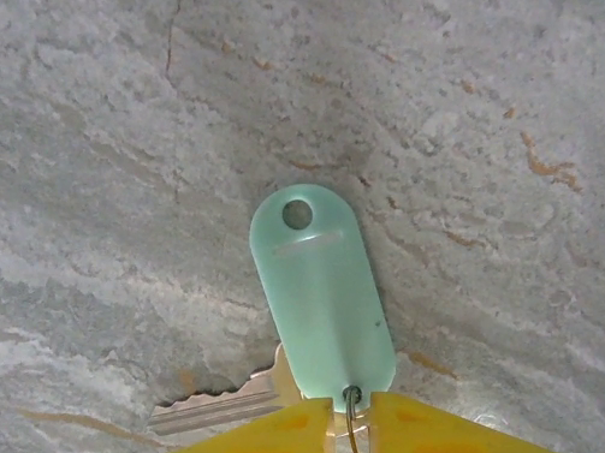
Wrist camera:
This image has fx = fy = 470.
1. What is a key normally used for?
A key is normally used to open or close a lock.
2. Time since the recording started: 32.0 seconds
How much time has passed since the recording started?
32.0 seconds
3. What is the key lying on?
The key is lying on a stone-patterned surface.
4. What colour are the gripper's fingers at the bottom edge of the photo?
Yellow
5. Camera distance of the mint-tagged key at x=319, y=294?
9.8 cm, roughly.
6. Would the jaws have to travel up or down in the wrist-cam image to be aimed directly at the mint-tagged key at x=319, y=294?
Needs to go up.
